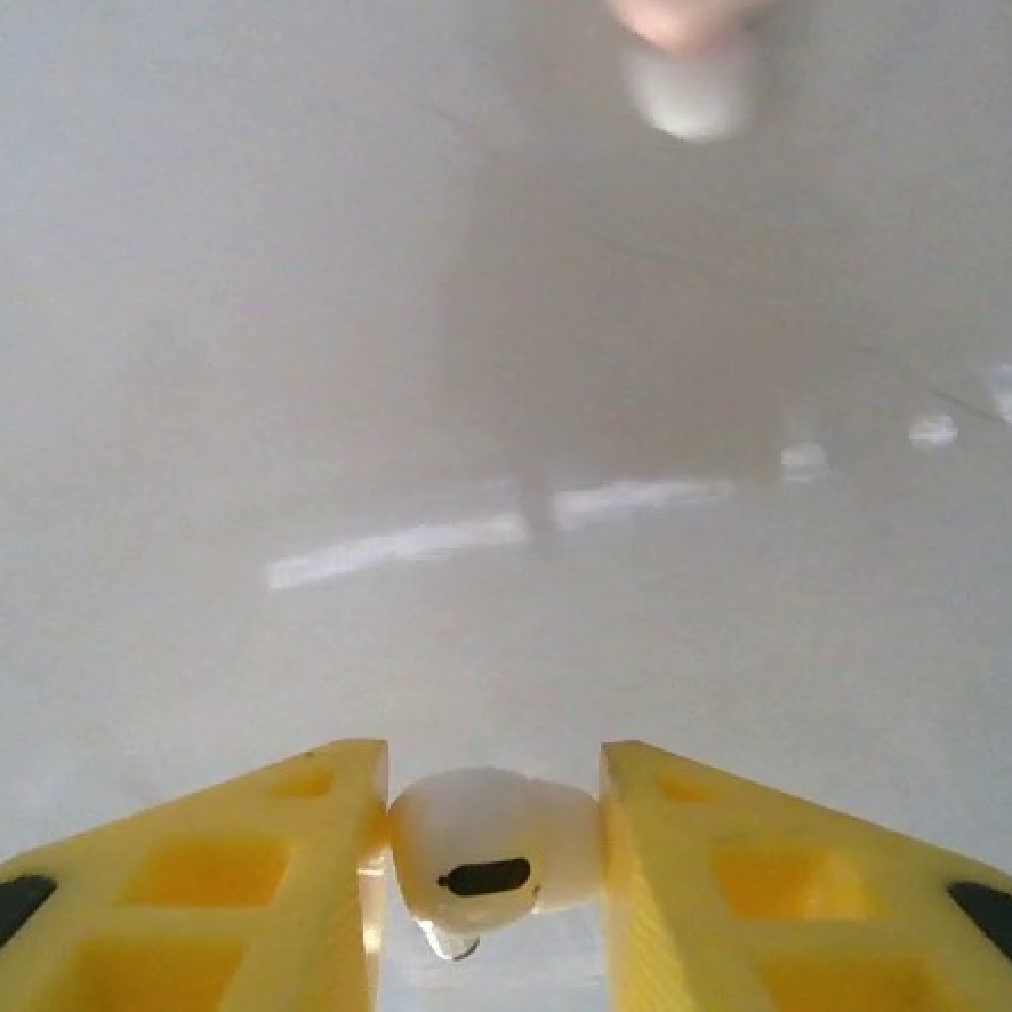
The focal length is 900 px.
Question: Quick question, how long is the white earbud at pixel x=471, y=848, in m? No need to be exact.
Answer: 0.02m

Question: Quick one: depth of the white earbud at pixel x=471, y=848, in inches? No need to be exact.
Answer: 3in

